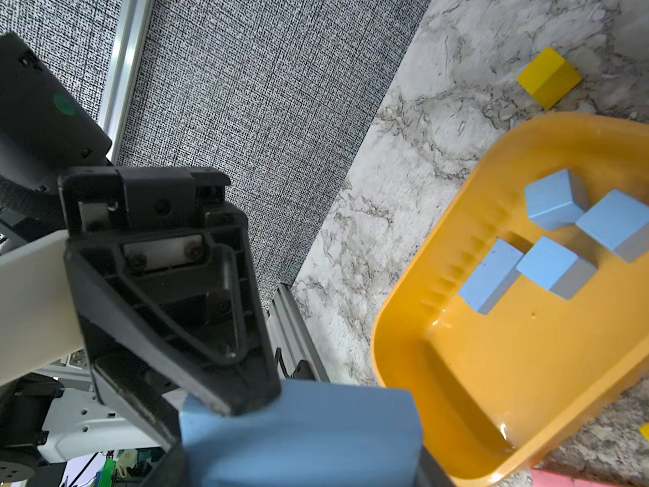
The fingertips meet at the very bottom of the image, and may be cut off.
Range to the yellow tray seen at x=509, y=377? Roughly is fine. 271 mm
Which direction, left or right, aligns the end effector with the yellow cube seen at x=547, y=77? Right
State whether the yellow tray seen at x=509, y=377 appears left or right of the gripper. Right
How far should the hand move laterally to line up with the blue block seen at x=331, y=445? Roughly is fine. Right: 8 mm
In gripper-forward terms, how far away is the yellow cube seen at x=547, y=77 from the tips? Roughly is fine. 261 mm
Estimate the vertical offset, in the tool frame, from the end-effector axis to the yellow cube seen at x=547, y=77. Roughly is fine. Up: 106 mm
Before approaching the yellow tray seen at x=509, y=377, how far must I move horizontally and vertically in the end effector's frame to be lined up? Right: 174 mm, then down: 104 mm
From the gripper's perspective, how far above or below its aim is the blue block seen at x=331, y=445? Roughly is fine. Up: 14 mm
